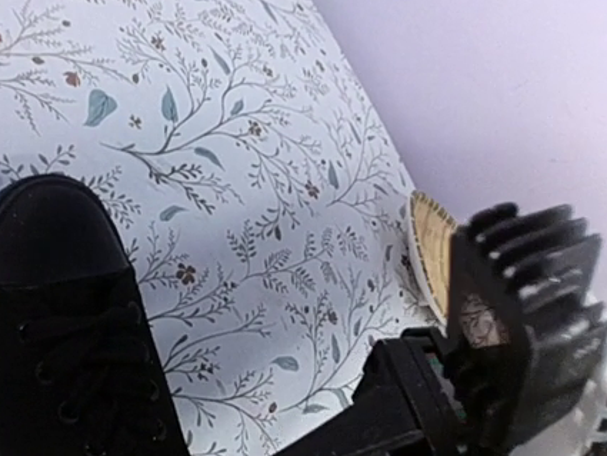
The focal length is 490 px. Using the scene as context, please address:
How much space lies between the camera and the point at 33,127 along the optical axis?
0.228 m

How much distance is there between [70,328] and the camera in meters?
0.161

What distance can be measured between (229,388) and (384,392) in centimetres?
15.1

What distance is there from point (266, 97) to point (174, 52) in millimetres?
104

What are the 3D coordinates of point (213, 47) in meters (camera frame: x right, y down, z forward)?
(-0.075, -0.156, 0.396)

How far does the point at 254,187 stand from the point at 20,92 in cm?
18.5

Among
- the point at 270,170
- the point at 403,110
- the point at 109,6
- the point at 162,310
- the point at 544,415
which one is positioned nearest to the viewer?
the point at 544,415

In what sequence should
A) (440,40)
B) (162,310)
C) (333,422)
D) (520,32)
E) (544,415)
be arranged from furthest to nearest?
1. (440,40)
2. (520,32)
3. (162,310)
4. (333,422)
5. (544,415)

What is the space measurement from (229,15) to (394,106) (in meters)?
0.318

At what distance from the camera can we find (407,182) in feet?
2.091

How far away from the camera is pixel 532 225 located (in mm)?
85

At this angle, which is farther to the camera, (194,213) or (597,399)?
(194,213)

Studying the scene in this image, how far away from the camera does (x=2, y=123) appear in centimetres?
21.3

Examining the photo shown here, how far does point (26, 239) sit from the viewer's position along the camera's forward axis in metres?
0.164

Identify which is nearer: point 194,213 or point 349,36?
point 194,213

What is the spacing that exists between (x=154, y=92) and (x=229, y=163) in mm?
75

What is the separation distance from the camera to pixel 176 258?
27.7cm

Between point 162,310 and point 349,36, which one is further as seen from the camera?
point 349,36

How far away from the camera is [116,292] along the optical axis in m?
0.185

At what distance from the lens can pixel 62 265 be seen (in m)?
0.171

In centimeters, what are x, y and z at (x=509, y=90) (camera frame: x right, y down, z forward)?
(28.1, -18.4, 60.5)

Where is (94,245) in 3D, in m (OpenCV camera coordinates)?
(-0.086, 0.007, 0.188)

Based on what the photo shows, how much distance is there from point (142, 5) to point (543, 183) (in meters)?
0.544
